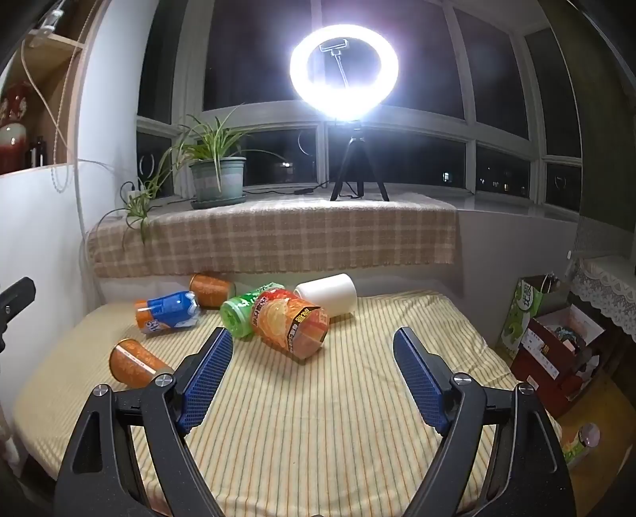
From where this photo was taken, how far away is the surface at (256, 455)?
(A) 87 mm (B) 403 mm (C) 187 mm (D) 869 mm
C
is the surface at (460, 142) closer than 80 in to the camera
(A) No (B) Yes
B
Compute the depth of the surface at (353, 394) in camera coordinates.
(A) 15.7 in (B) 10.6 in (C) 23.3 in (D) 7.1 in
B
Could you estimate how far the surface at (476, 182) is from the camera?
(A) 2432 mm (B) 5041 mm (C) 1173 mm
C
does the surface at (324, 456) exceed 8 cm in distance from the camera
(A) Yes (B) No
A
